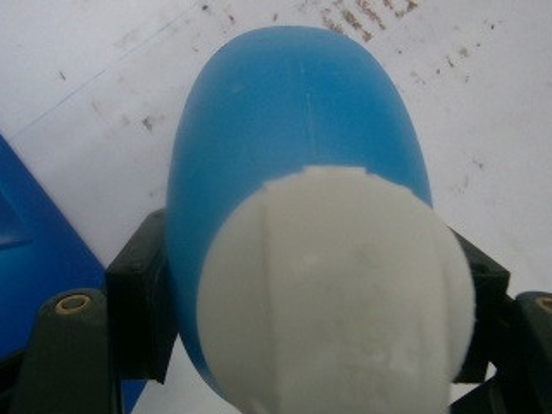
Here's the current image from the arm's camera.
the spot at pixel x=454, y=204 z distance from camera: 24.1 centimetres
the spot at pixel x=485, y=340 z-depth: 8.0 centimetres
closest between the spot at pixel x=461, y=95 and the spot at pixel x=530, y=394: the spot at pixel x=530, y=394
